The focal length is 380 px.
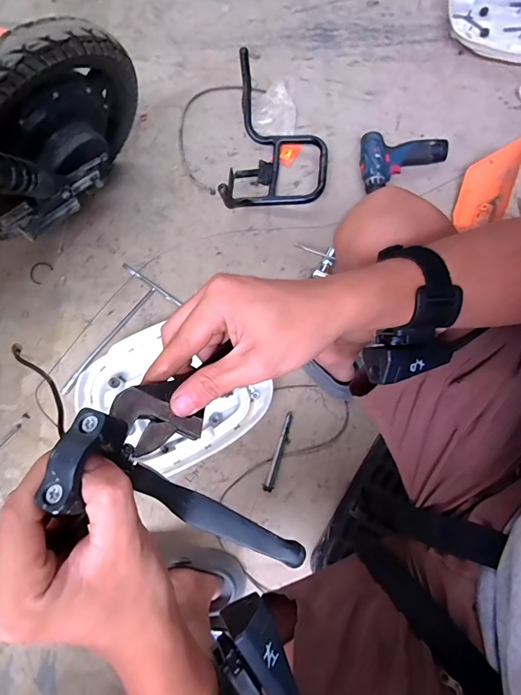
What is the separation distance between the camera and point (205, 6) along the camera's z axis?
96.2cm

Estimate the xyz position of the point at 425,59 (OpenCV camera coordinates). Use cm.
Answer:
(40.1, -70.1, 92.9)

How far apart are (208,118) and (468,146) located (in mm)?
608

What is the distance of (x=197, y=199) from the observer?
2.797 feet

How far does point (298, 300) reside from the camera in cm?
23.8

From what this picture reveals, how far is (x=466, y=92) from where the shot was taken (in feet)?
3.010

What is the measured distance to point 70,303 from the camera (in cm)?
80.2

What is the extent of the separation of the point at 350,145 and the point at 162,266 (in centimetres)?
51.4

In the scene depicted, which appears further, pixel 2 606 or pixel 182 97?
pixel 182 97

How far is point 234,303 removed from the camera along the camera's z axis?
22.8 cm

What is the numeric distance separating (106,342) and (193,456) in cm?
29.0

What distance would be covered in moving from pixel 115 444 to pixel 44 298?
72.8 centimetres

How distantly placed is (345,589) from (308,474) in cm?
30.1

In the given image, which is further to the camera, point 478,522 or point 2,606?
point 478,522

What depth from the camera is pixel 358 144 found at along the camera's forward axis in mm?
878

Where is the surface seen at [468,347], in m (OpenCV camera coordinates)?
(0.187, 0.000, 0.344)

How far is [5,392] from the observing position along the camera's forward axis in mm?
752

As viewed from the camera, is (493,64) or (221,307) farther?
(493,64)

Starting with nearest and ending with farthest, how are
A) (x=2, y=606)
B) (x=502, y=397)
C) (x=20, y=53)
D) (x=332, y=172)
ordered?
(x=2, y=606) < (x=502, y=397) < (x=20, y=53) < (x=332, y=172)

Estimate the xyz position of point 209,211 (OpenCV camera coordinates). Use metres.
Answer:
(-0.114, -0.302, 0.845)

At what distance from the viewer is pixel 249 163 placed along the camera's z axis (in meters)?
0.871

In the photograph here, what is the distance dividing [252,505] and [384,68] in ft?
3.374

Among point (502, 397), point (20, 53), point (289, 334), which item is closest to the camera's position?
point (289, 334)
